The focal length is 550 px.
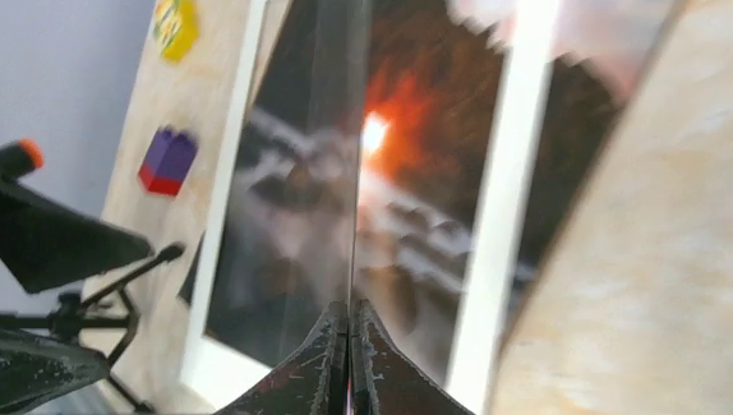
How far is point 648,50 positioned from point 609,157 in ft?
0.177

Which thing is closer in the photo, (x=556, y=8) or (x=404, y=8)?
(x=556, y=8)

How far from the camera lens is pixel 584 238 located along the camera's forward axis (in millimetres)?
277

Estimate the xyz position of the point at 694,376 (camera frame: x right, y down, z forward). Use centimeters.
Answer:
(14.2, 7.3, 23.4)

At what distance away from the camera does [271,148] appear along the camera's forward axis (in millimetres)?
457

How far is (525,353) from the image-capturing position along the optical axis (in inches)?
11.30

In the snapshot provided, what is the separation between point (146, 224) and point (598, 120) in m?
0.472

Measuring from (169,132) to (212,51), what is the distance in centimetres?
9.0

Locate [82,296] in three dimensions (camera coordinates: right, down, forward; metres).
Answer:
(-0.266, 0.084, 0.510)

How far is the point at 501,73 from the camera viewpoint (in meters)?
0.321

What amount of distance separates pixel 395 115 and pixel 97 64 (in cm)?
48.6

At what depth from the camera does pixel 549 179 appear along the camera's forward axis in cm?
29.1

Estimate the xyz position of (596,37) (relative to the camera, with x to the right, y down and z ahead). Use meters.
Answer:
(0.119, -0.087, 0.287)

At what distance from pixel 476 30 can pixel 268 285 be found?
0.789 ft

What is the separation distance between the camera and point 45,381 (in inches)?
8.59

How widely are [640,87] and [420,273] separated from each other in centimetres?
15.5

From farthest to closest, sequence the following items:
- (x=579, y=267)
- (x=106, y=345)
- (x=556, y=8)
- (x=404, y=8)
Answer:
(x=106, y=345) > (x=404, y=8) > (x=556, y=8) > (x=579, y=267)

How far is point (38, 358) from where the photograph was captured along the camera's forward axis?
21.3 centimetres

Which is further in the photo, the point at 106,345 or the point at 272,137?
the point at 106,345

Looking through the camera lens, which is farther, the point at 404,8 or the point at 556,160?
the point at 404,8

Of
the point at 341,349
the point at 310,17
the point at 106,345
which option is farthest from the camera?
the point at 106,345

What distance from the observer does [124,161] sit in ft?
2.113

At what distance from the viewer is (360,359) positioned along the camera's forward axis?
0.331 ft
